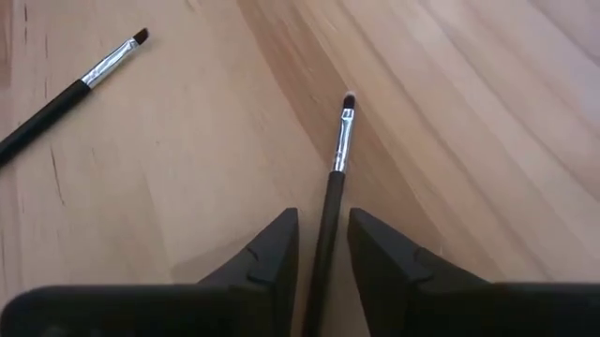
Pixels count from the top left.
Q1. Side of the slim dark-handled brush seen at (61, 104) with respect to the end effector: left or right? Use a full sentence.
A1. The lateral correction needed for the slim dark-handled brush seen at (61, 104) is to the left.

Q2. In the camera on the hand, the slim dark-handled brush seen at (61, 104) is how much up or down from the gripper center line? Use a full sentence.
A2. In the tool frame, the up-or-down offset from the tool line to the slim dark-handled brush seen at (61, 104) is 1.6in up.

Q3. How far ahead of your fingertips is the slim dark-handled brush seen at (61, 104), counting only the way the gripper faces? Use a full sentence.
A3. In the pointing direction, the distance still to close between the jaws and the slim dark-handled brush seen at (61, 104) is 0.7in.

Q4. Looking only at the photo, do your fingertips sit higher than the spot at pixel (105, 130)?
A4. No.

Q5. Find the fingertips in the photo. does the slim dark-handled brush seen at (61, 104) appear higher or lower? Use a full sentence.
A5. The slim dark-handled brush seen at (61, 104) is higher in the photo.

